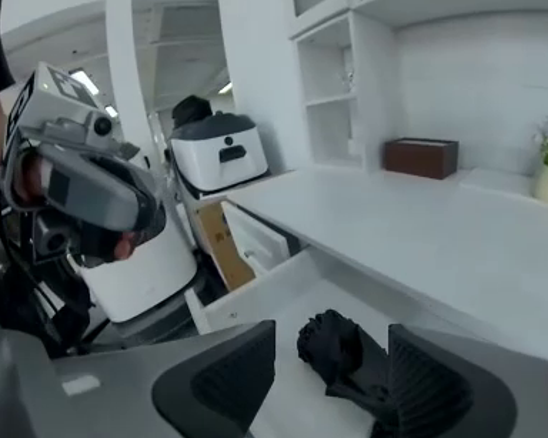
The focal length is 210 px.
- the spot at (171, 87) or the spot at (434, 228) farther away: spot at (171, 87)
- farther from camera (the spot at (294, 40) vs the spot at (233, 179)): spot at (233, 179)
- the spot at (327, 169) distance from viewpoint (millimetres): 767
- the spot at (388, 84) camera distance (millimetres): 572
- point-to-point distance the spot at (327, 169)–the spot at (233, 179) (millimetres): 695
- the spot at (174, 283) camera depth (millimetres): 1106
